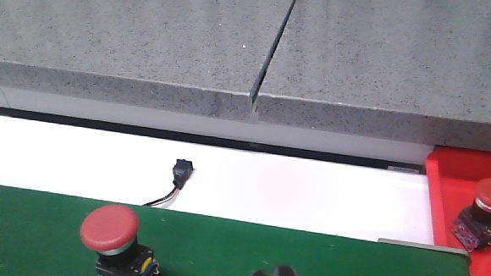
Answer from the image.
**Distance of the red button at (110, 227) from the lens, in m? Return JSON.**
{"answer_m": 0.283}

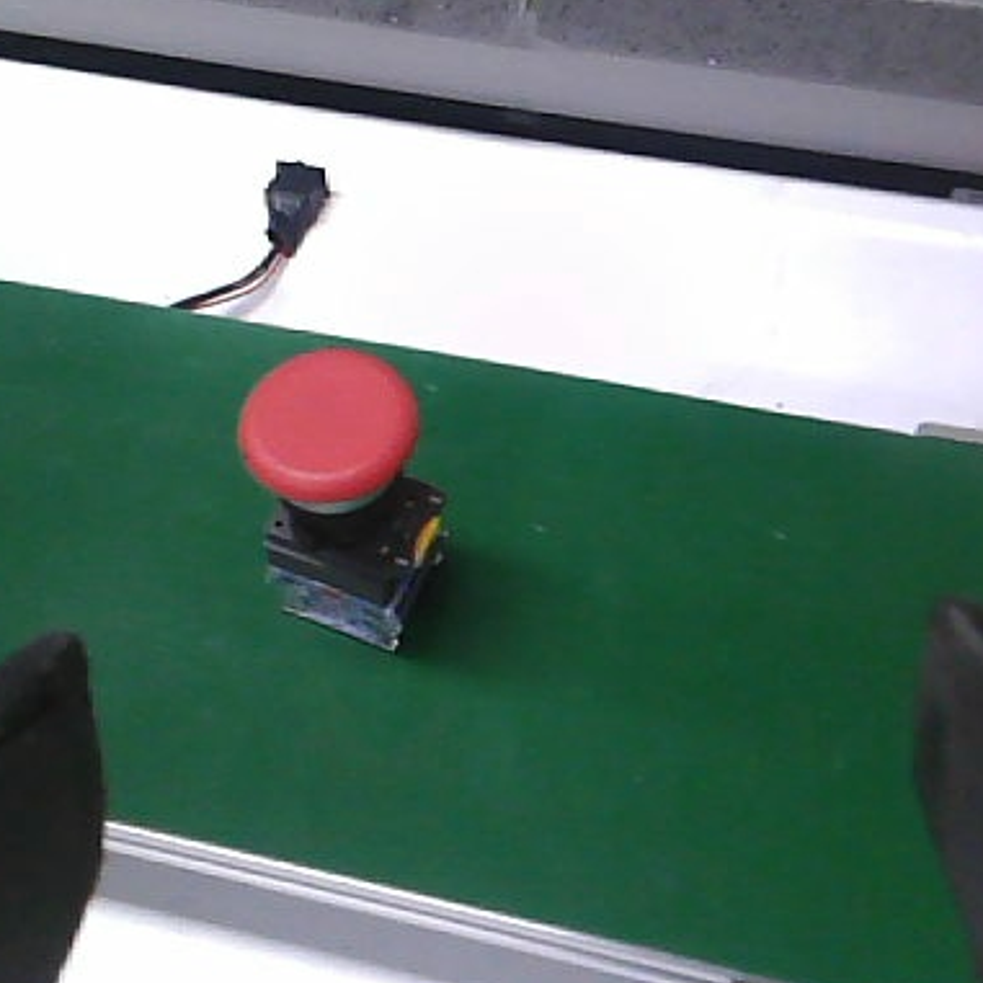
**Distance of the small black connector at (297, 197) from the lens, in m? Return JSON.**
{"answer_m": 0.493}

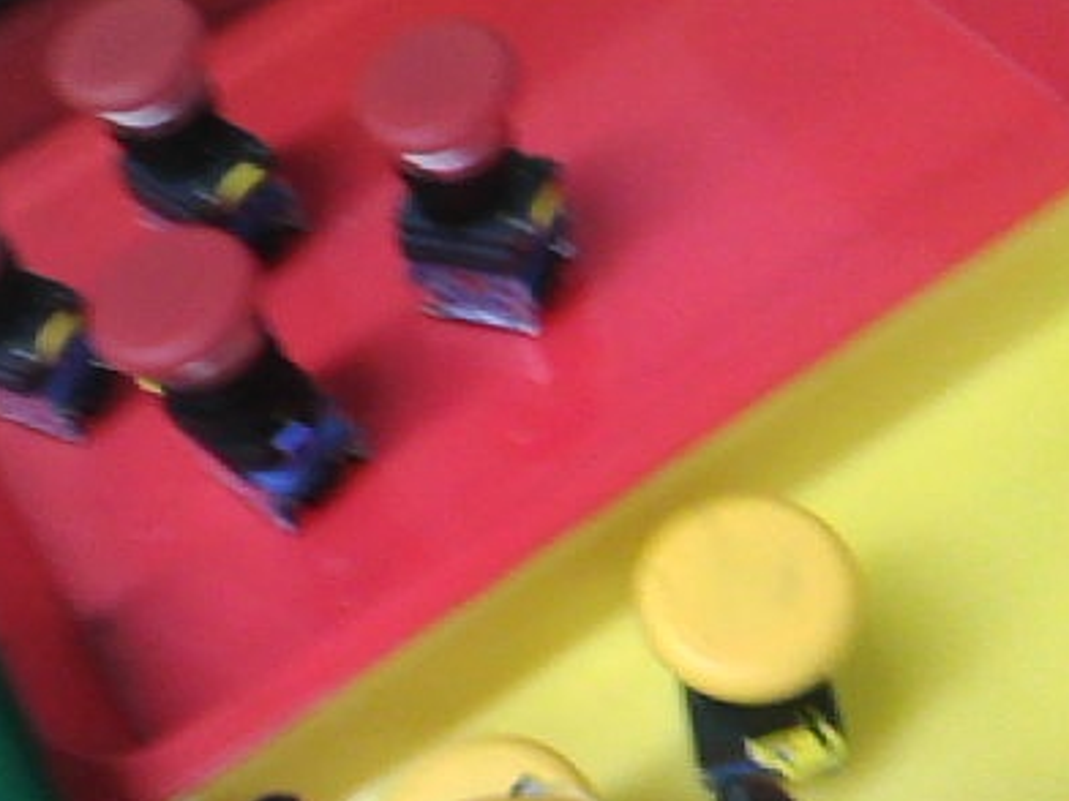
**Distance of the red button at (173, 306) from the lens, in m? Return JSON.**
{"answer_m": 0.282}

